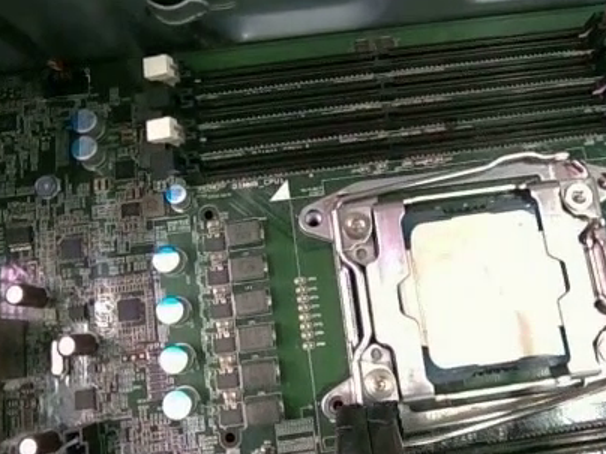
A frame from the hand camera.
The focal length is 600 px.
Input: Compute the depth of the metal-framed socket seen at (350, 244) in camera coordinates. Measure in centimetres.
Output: approx. 17.9 centimeters
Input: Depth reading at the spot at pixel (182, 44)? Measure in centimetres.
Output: approx. 19.5 centimeters
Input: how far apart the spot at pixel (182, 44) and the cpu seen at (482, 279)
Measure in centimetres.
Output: approx. 12.2 centimeters
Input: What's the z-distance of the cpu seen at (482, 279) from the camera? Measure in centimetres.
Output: approx. 17.4 centimeters
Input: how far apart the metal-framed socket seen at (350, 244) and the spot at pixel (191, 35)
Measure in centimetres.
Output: approx. 8.5 centimeters
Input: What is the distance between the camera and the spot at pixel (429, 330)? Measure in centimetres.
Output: approx. 17.2 centimeters
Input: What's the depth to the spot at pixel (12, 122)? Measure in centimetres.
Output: approx. 19.5 centimeters
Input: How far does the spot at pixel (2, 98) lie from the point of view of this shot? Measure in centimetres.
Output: approx. 19.6 centimeters
